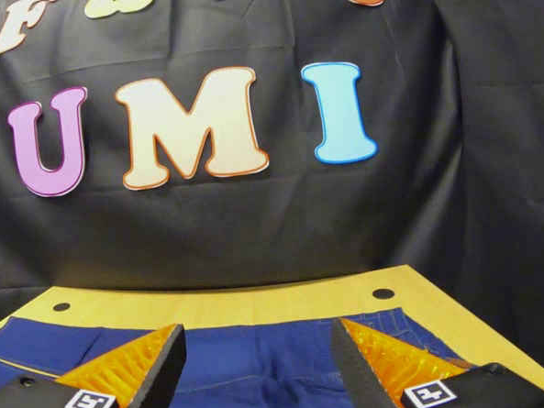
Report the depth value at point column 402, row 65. Depth: 725 millimetres.
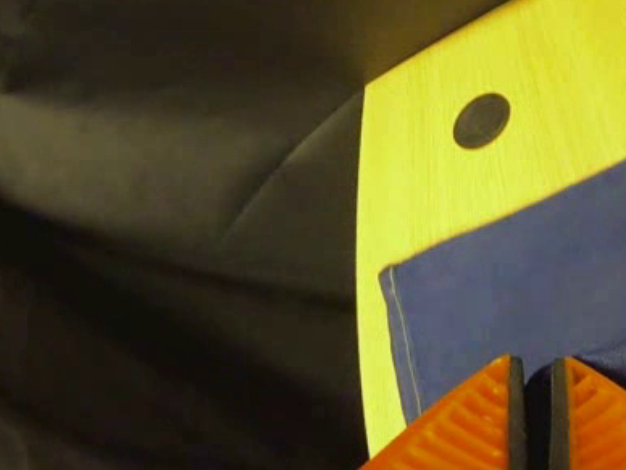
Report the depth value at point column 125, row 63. Depth: 494 millimetres.
